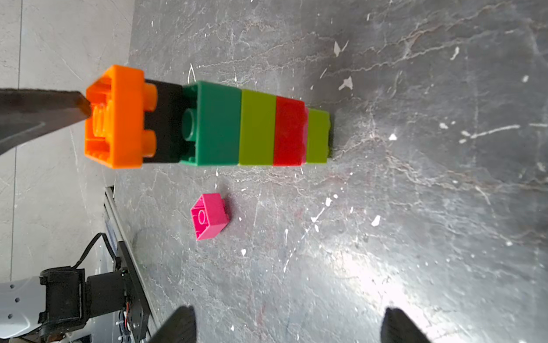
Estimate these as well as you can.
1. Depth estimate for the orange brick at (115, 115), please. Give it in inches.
4.0 inches
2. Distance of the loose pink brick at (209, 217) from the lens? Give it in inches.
11.1 inches
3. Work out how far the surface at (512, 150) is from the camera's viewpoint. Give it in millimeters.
115 millimeters
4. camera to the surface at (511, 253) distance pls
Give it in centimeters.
11.7 centimeters
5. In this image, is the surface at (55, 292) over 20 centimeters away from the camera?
yes
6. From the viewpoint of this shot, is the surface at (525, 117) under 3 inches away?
no
